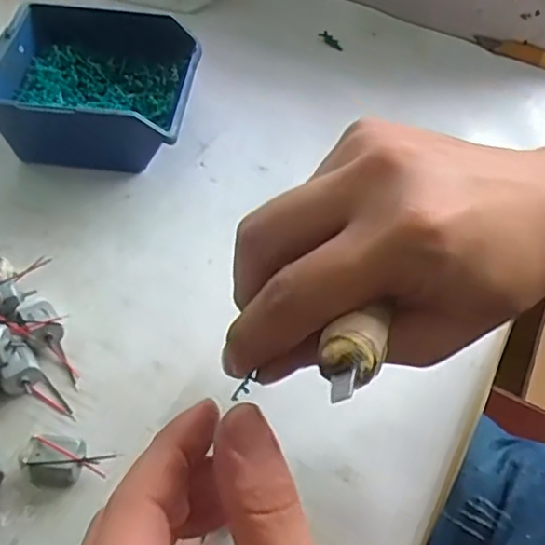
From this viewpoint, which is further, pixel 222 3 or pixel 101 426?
pixel 222 3

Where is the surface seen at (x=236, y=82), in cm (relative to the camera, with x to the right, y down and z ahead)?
(-2.8, -14.7, 48.5)

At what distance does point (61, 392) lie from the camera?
0.336m

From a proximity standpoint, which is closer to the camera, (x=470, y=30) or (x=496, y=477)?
(x=496, y=477)

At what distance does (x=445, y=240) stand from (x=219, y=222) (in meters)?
0.237

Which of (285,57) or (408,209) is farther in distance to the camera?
(285,57)

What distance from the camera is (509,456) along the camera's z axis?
0.477 metres

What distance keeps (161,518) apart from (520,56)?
0.473 meters

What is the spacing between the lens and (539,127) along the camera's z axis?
1.585ft

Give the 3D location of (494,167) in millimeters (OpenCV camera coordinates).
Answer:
(77, -37, 214)

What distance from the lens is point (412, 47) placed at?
52.1cm

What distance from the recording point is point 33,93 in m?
0.419

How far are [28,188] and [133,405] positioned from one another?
0.175 meters

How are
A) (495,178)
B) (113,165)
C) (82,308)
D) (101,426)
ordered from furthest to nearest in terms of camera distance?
(113,165) > (82,308) > (101,426) > (495,178)

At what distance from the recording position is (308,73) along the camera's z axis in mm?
493

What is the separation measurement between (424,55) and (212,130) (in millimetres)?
198

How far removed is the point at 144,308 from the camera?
368 millimetres

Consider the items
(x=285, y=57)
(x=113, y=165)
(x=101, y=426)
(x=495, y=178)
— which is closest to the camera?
(x=495, y=178)

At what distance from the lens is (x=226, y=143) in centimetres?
44.7

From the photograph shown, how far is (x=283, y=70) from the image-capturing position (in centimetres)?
49.6

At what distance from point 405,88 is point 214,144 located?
0.526ft

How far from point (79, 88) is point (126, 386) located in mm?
216

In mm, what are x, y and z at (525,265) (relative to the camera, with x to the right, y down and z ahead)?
(84, -2, 204)
